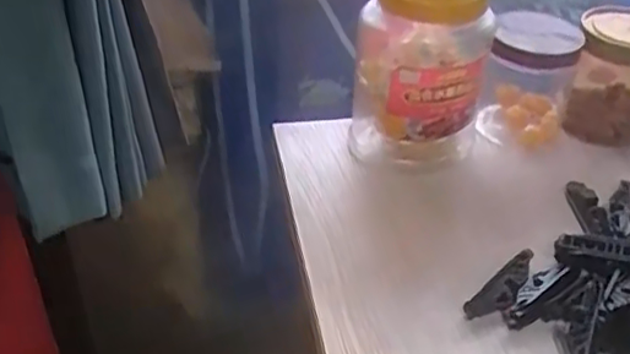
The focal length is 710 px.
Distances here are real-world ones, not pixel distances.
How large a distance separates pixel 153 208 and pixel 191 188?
0.121 metres

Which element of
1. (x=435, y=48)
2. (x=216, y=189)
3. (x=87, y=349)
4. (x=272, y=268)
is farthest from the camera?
(x=272, y=268)

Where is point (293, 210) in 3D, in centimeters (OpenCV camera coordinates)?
(-1.7, 2.7, 58.2)

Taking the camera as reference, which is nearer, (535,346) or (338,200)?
(535,346)

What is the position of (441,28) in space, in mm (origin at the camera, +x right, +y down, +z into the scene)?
(102, -120, 567)

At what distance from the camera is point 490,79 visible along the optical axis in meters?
0.687

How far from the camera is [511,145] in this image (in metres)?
0.672

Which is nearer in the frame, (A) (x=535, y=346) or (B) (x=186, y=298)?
(A) (x=535, y=346)

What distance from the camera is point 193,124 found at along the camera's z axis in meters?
1.095

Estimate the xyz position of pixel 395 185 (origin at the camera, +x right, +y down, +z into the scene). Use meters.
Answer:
(0.067, 0.007, 0.588)

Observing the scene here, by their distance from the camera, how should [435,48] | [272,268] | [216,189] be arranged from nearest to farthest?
[435,48]
[216,189]
[272,268]

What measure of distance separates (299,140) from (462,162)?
14.7cm

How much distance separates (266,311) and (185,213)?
30.9 cm

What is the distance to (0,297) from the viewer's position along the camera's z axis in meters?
0.673

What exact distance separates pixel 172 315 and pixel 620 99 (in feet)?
3.521

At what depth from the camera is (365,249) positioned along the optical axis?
55.2cm

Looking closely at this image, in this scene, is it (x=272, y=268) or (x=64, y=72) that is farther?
(x=272, y=268)

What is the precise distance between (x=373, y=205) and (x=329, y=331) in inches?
5.48

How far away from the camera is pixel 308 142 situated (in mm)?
639

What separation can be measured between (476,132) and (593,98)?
0.454 feet

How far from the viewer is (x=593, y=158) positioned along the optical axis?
25.55 inches

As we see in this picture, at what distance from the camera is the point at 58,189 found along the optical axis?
80.9 centimetres

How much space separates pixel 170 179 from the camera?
4.170 ft
